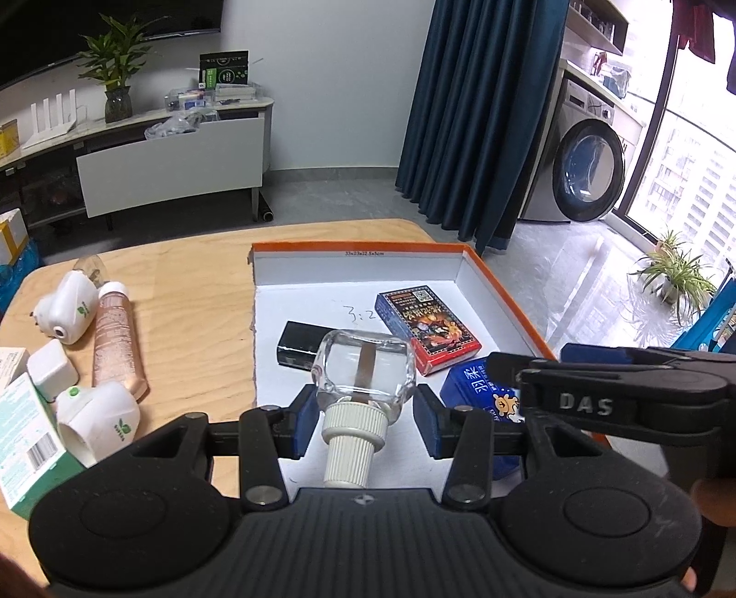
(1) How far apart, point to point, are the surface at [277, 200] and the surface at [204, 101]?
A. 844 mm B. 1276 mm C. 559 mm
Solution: C.
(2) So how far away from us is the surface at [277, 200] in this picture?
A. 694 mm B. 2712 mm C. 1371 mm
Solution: C.
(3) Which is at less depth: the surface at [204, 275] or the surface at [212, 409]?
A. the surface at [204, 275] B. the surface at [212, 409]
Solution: B.
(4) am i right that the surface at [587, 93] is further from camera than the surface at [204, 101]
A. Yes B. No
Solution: A.
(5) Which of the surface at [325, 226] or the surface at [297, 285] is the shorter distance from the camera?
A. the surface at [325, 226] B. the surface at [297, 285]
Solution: B.
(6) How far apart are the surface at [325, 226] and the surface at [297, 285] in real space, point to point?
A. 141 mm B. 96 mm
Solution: A.
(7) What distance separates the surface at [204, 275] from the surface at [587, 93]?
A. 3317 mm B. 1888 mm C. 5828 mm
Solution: B.
